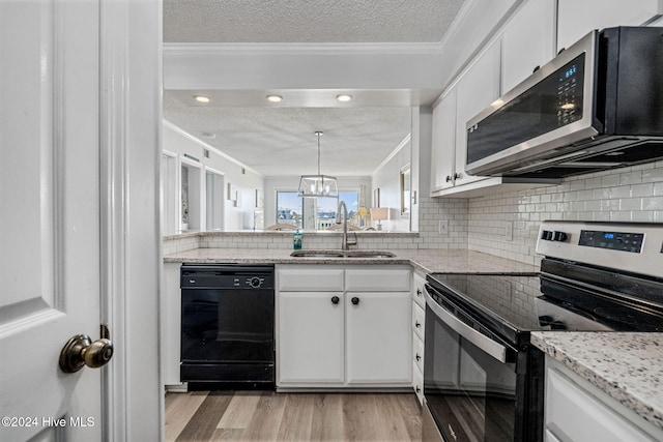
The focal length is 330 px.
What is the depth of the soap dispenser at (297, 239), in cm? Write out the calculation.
Edge pixels: (297, 228), (297, 250)
Actual span: about 17.8 cm
Span in pixels = 250 - 228 = 22 px
Depth = focal length * actual span / span in pixels = 330 * 17.8 / 22 = 267.0 cm
